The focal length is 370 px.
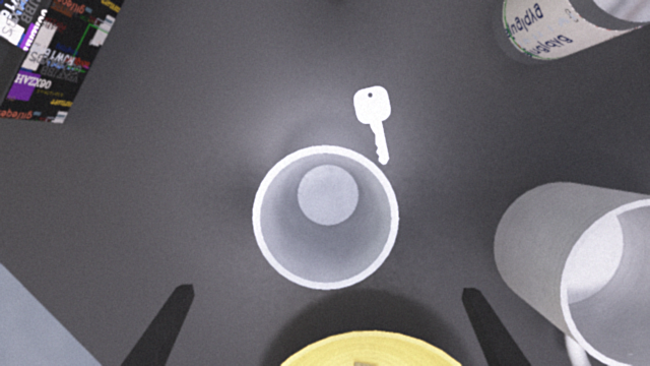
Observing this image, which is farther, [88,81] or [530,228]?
[88,81]

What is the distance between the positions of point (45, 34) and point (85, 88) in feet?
0.171

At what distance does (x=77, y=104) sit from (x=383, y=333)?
9.83 inches

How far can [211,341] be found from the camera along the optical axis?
267 millimetres

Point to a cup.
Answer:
[325,218]

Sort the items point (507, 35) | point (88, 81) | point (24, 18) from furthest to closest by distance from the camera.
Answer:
point (88, 81) → point (507, 35) → point (24, 18)

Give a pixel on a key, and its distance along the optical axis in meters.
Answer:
(374, 115), 0.245 meters

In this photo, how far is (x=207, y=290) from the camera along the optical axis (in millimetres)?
263

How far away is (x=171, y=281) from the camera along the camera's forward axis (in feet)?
0.864

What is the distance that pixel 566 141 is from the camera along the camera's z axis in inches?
9.72

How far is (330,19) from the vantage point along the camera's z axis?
0.795 ft

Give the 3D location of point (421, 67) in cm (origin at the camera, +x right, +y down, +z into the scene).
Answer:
(6.4, -7.6, 24.4)

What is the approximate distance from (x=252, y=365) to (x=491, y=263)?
0.185 m

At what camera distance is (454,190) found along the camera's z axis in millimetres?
252

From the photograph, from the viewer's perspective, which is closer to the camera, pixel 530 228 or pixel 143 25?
pixel 530 228

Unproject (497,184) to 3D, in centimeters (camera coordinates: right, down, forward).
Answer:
(11.7, 0.1, 25.1)

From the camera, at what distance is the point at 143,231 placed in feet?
0.853

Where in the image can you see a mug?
[596, 271]

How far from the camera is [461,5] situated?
0.786 ft

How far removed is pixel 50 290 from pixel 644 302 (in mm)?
391
